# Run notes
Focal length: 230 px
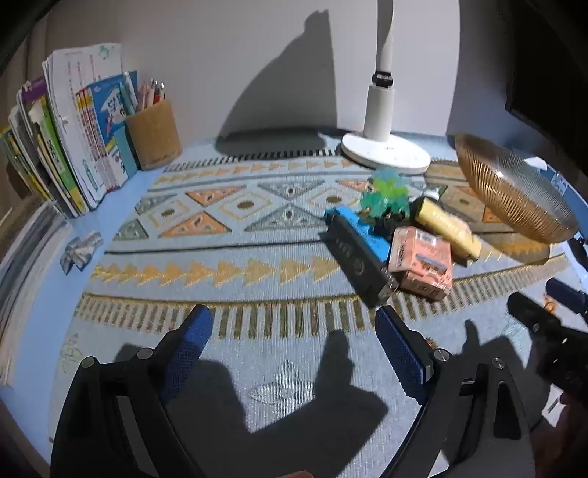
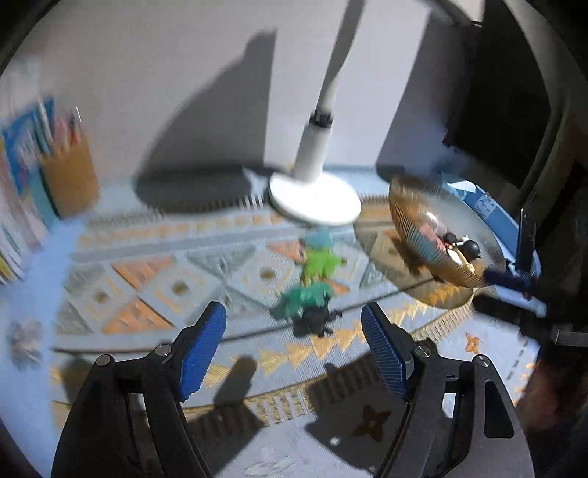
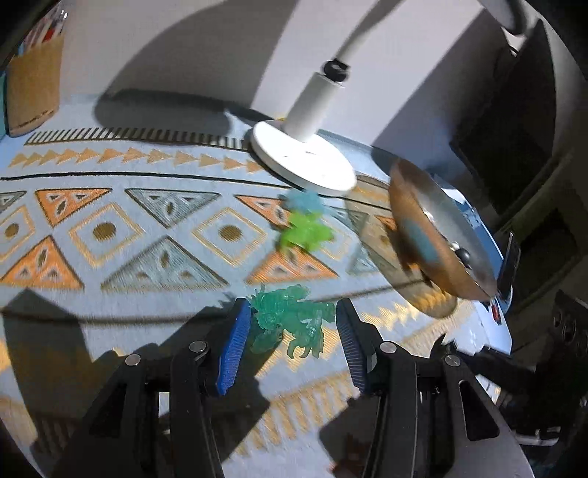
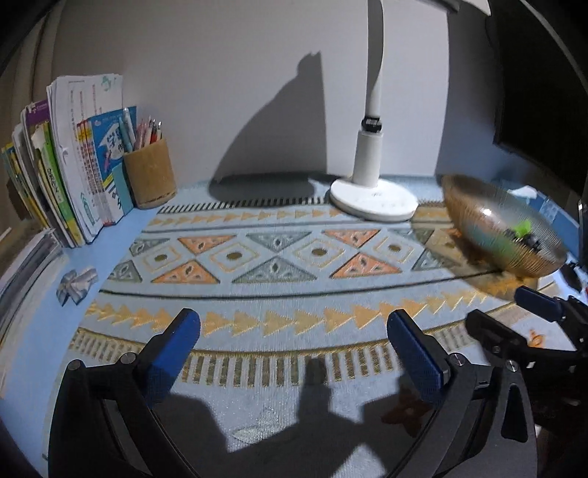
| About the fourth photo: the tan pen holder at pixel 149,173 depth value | 13.5 inches |
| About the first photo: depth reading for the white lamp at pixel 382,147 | 12.9 inches |
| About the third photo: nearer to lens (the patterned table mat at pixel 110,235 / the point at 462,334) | the patterned table mat at pixel 110,235 |
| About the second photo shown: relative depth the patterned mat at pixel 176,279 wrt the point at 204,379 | 2.5 inches |
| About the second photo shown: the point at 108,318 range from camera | 6.5 inches |
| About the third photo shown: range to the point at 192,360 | 2.7 inches |
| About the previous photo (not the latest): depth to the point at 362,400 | 5.2 inches |
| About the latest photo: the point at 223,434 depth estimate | 4.1 inches |
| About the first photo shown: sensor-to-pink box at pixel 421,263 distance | 5.9 inches |
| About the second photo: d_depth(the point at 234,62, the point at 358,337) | 1.5 inches |
